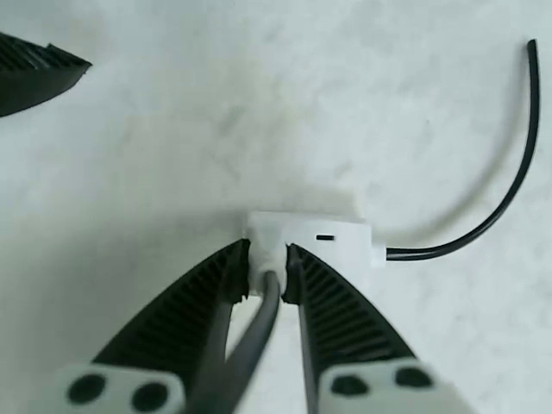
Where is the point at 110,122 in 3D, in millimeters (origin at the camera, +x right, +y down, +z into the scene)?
(-66, -33, 163)

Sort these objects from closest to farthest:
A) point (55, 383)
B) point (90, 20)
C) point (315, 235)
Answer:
1. point (55, 383)
2. point (315, 235)
3. point (90, 20)

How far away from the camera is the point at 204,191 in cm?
16.3

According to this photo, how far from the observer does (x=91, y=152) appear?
162 mm

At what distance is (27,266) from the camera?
157 mm

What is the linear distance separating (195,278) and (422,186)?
4.16 inches

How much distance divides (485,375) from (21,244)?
0.645 feet

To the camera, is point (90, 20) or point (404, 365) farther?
point (90, 20)

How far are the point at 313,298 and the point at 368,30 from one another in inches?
4.84

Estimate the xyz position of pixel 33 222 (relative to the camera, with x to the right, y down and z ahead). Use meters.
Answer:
(-0.095, 0.008, 0.158)

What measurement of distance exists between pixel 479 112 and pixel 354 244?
84 mm

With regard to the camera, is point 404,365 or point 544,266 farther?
point 544,266

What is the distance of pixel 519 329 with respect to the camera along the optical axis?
0.543 feet

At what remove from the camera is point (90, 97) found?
0.536ft

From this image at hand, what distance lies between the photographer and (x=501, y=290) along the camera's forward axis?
0.545 ft

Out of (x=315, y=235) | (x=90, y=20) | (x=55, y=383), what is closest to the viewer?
(x=55, y=383)

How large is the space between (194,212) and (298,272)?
0.199ft

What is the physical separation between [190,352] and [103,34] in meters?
0.141

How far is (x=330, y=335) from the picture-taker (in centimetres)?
9.1

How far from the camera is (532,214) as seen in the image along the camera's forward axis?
6.64 inches

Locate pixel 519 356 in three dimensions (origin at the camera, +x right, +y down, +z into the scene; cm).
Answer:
(10.5, 6.5, 16.5)

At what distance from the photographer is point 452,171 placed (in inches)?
6.60

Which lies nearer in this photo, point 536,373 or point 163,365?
point 163,365
